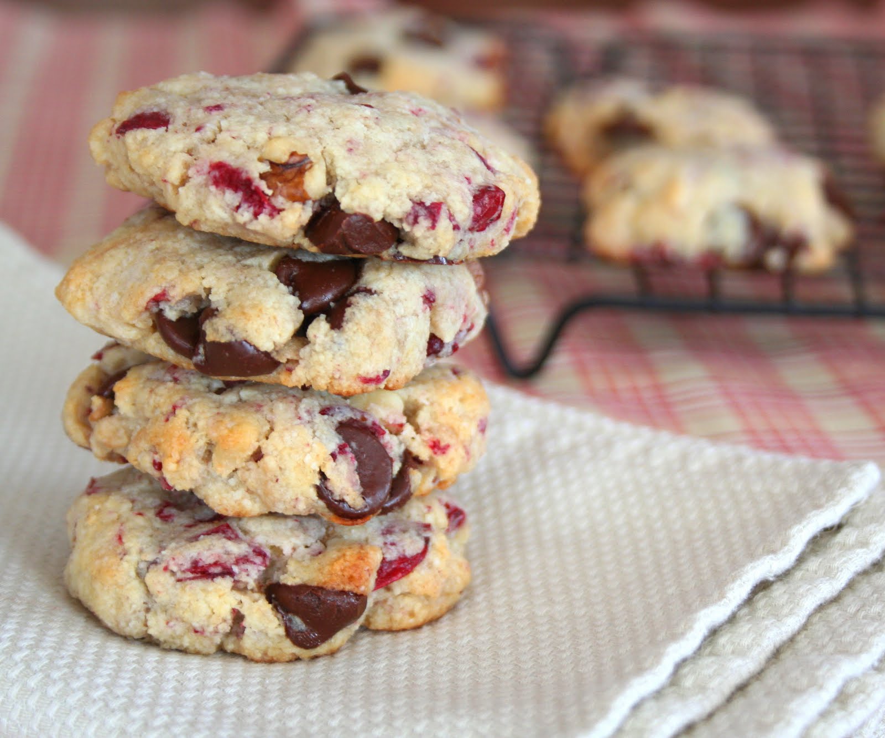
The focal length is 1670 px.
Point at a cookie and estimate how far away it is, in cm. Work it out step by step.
Position in the image: (316, 165)
Edge pixels: (93, 129), (535, 204)
Apparent span = √((535 − 93)² + (204 − 129)²) = 448 px
Actual span ≈ 6.2 cm
Depth = focal length × actual span / apparent span = 1670 × 6.2 / 448 = 23.1 cm
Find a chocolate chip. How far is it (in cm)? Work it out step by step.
Position in the image: (314, 611)
Edge pixels: (267, 600), (360, 615)
Apparent span = √((360 − 267)² + (615 − 600)²) = 94 px
Actual span ≈ 1.4 cm
Depth = focal length × actual span / apparent span = 1670 × 1.4 / 94 = 24.9 cm
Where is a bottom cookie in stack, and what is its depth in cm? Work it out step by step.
Position in the image: (256, 569)
Edge pixels: (68, 562), (468, 580)
Apparent span = √((468 − 68)² + (580 − 562)²) = 400 px
Actual span ≈ 5.9 cm
Depth = focal length × actual span / apparent span = 1670 × 5.9 / 400 = 24.6 cm
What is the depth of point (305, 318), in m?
0.235
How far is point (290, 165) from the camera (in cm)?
22.7
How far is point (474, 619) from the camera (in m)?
0.257
